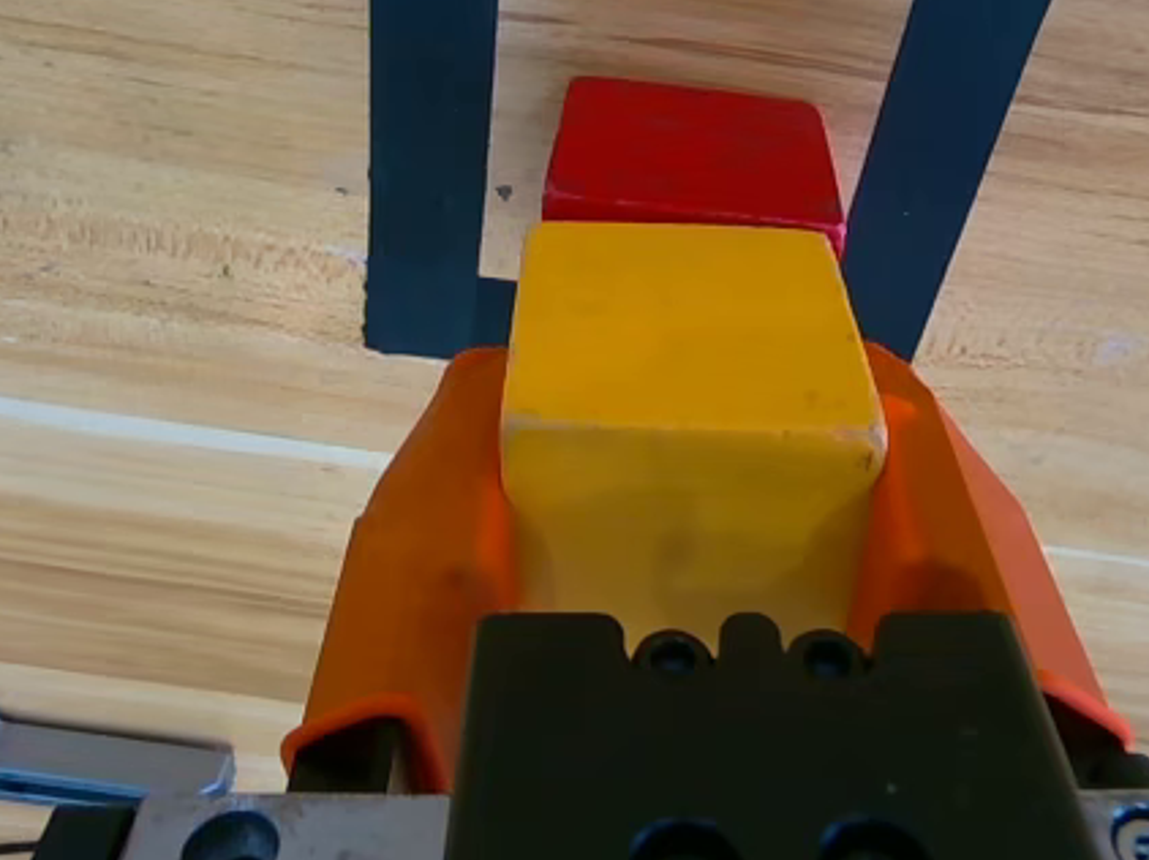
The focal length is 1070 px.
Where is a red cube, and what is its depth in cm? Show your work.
Pixel: (649, 151)
Opposite edges: (555, 145), (834, 179)
Span in the image = sqrt((834 - 555)^2 + (179 - 145)^2) = 281 px
Physical span ≈ 3.8 cm
Depth = focal length * physical span / span in the image = 1070 * 3.8 / 281 = 14.5 cm
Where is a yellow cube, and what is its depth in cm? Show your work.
Pixel: (692, 420)
Opposite edges: (502, 434), (883, 434)
Span in the image = 883 - 502 = 381 px
Physical span ≈ 4.0 cm
Depth = focal length * physical span / span in the image = 1070 * 4.0 / 381 = 11.2 cm
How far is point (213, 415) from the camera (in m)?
0.216
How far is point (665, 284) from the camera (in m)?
0.127
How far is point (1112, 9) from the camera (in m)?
0.159
